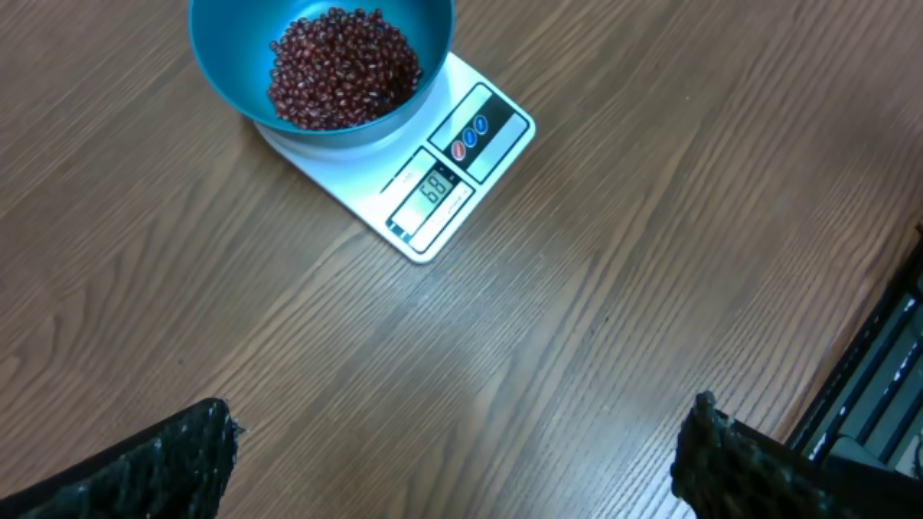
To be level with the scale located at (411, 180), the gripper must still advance 28 cm.
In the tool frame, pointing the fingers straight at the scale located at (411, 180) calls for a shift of 4 cm to the left and 3 cm down.
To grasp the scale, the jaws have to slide left.
